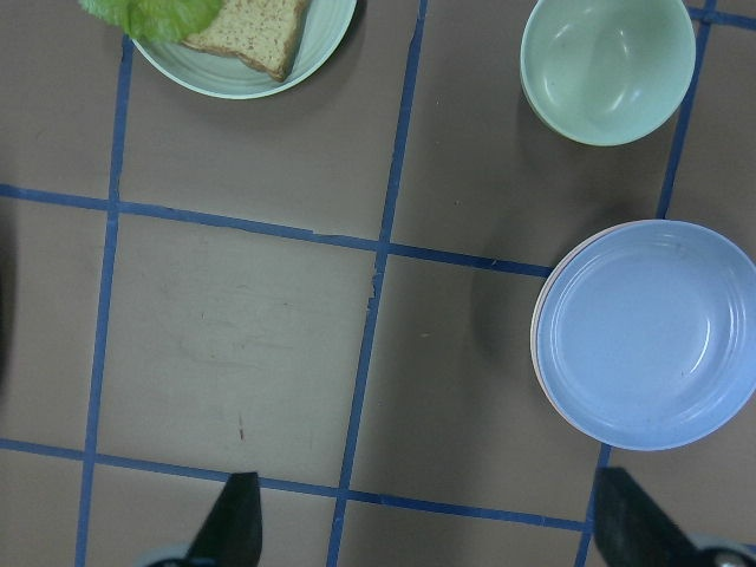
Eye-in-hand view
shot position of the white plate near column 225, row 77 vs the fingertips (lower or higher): higher
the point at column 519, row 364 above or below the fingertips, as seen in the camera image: above
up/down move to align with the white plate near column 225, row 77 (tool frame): up 20.1 cm
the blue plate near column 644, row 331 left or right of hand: right
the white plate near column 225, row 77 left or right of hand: left
